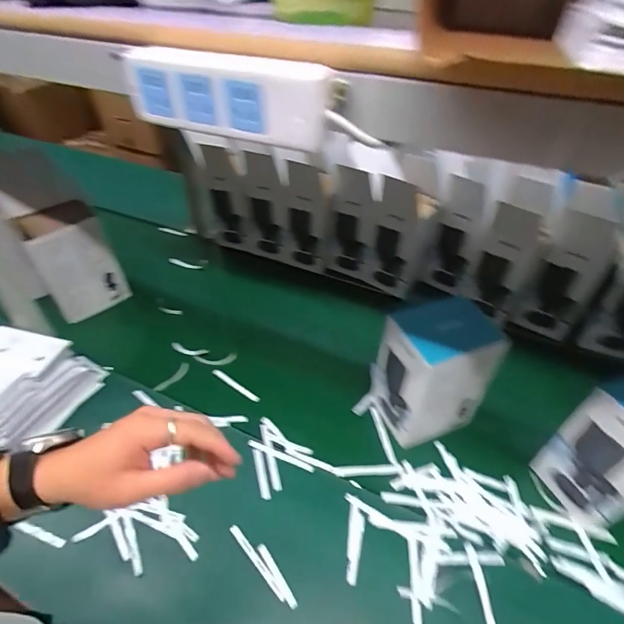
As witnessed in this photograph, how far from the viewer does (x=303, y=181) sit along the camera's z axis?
933 mm

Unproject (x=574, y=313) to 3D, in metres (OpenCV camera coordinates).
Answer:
(0.562, 0.004, 0.841)

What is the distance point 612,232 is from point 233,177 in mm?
837

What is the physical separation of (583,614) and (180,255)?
110.7 centimetres

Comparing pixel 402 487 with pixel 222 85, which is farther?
pixel 402 487

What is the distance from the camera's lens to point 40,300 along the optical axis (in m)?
0.912

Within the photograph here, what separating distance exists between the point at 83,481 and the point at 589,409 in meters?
0.613

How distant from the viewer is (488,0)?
0.388 meters

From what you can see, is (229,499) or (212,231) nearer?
(229,499)

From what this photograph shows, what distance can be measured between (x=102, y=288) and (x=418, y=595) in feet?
2.905

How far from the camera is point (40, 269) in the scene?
2.868 feet

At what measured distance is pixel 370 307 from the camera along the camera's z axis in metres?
1.010

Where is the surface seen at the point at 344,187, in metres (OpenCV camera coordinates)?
(0.075, -0.285, 0.902)

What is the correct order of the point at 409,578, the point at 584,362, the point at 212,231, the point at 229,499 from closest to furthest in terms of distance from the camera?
the point at 409,578 < the point at 229,499 < the point at 584,362 < the point at 212,231

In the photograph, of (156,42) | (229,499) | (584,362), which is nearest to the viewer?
(156,42)

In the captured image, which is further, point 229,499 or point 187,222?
point 187,222

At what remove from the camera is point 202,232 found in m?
1.247

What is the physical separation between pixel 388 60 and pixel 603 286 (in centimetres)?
75.6

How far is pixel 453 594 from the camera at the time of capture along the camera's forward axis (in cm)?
53.7

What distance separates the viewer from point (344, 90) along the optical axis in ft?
0.881

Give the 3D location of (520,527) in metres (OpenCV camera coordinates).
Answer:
(0.325, 0.336, 0.612)

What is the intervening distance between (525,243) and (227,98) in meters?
0.697

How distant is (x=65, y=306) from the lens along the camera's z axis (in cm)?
92.3
